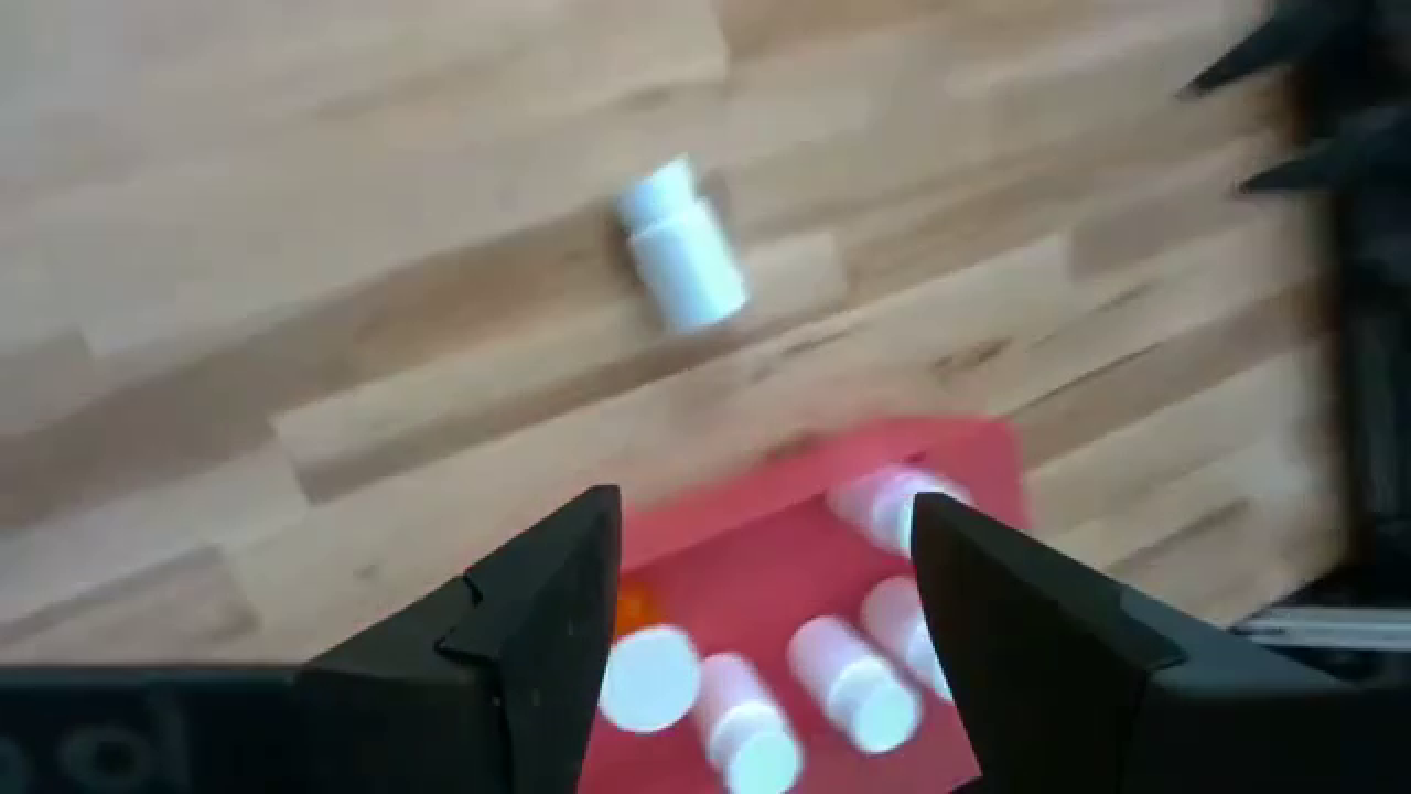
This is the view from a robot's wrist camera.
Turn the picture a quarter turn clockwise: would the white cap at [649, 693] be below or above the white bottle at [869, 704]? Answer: above
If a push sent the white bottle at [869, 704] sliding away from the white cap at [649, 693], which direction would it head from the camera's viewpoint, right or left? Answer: right
